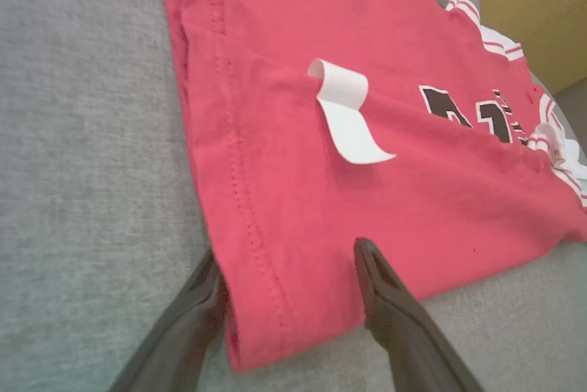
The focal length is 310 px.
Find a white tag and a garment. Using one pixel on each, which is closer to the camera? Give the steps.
White tag: at (344, 90), depth ~ 13.3 cm
Garment: at (465, 205), depth ~ 16.7 cm
Compare the depths: 13.3 < 16.7
Answer: white tag
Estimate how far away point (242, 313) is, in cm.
8.5
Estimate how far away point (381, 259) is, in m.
0.095
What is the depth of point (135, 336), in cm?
8.0
